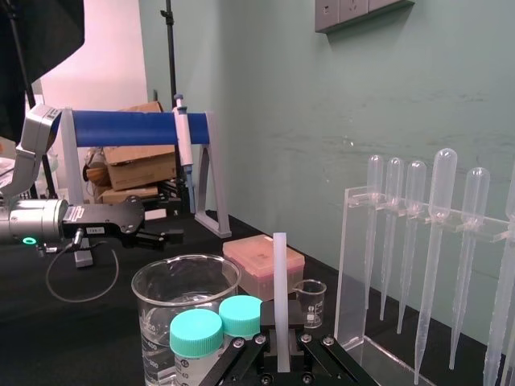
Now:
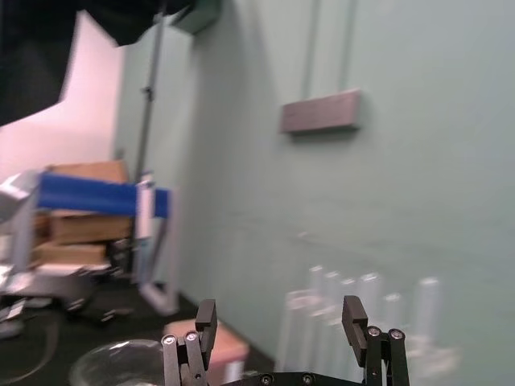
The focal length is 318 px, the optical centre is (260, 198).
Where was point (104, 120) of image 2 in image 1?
[133, 63]
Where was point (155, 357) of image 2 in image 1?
[210, 268]
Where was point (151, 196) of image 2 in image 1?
[186, 120]
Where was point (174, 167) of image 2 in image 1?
[209, 98]
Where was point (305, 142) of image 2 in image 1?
[346, 38]
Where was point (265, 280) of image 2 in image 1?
[317, 198]
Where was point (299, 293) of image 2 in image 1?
[357, 190]
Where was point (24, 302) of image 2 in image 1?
[83, 230]
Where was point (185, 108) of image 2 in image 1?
[209, 29]
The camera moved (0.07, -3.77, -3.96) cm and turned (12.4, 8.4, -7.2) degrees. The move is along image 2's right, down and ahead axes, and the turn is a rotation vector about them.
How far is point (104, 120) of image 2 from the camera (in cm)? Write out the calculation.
In image 1: (133, 63)
Lens distortion: small
Corrected for the turn = (133, 63) rotated by (-12.4, -8.4, 7.2) degrees = (101, 115)
Parallax in y = 115 - 120 = -5 px, too small to triangulate
Estimated depth ~ 254.8 cm
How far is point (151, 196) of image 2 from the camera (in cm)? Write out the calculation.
In image 1: (186, 120)
Lens distortion: small
Corrected for the turn = (186, 120) rotated by (-12.4, -8.4, 7.2) degrees = (144, 177)
Parallax in y = 177 - 196 = -19 px
Pixels from centre = 177 - 198 = -21 px
Depth = (focal length * move down - pixels from centre * move ahead) / parallax = (318 * (-3.77) - (-21) * (-3.96)) / (-19) = (-1198.86 - 83.16) / (-19) = -1282.02 / (-19) = 67.5 cm
